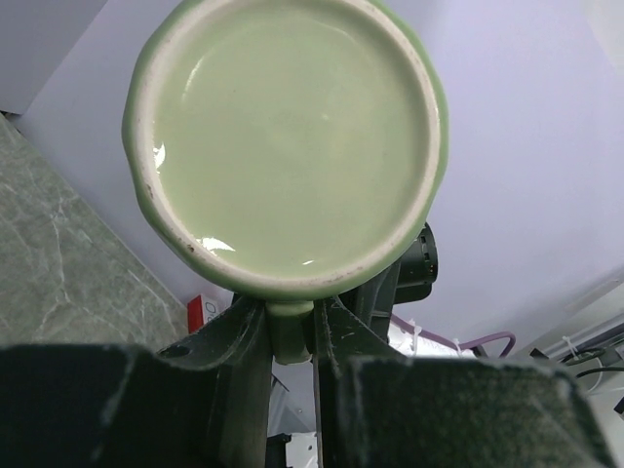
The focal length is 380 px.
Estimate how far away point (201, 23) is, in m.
0.085
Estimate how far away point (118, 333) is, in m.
0.622
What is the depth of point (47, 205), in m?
0.666
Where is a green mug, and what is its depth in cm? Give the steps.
Location: (285, 132)
Edge pixels: (164, 22), (403, 251)
Size in pixels = sqrt((403 - 164)^2 + (251 - 22)^2) = 331 px
Physical size ≈ 8.0 cm
Distance = focal length * physical size / size in pixels = 380 * 8.0 / 331 = 9.2 cm
